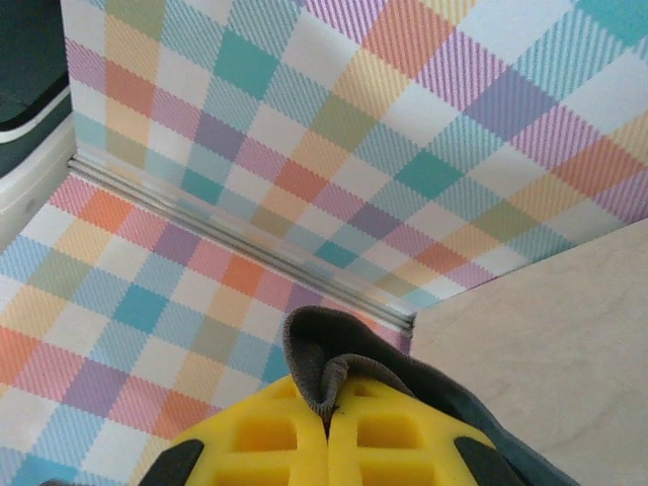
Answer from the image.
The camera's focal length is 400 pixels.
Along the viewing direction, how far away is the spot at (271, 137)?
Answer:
0.708 m
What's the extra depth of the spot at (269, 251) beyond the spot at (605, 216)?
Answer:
0.385 m
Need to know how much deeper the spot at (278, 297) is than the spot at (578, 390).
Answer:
0.429 m
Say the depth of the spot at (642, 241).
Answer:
0.604 m
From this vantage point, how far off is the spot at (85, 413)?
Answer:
0.740 m
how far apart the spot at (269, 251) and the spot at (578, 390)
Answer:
0.709 m
